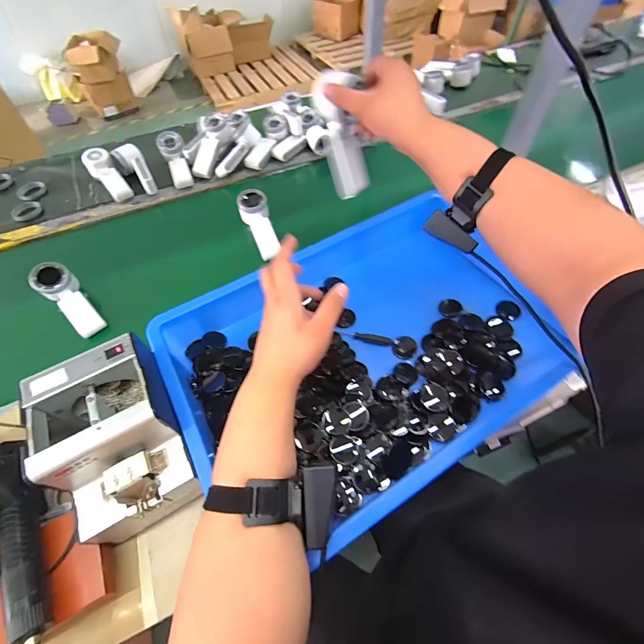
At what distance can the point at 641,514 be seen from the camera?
0.193m

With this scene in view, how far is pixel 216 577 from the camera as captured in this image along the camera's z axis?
253 mm

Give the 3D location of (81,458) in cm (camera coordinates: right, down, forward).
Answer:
(-24.5, 13.9, 33.5)

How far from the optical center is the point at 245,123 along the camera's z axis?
33.74 inches

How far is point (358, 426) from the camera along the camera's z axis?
0.437 metres

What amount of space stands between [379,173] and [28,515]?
106.0 cm

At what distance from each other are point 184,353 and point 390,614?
416mm

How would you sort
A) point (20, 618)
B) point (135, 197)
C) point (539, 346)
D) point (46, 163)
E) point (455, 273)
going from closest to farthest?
1. point (20, 618)
2. point (539, 346)
3. point (455, 273)
4. point (135, 197)
5. point (46, 163)

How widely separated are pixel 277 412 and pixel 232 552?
0.115 metres

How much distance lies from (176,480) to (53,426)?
0.153m

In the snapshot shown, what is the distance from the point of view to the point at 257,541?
0.885ft

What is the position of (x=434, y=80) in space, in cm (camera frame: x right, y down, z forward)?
(34.3, -73.7, 100.8)

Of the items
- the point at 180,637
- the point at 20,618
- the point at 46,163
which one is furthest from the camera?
the point at 46,163

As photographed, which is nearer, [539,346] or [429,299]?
[539,346]

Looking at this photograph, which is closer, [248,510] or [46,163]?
[248,510]

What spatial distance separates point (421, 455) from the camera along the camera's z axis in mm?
424

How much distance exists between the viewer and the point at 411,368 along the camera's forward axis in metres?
0.497

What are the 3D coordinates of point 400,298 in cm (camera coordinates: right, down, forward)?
(15.4, -4.6, 64.6)

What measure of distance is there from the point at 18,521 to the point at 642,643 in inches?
20.99

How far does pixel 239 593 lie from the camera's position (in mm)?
249

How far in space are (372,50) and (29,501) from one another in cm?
99.1

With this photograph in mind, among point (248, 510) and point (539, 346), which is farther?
point (539, 346)

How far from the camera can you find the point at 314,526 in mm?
296
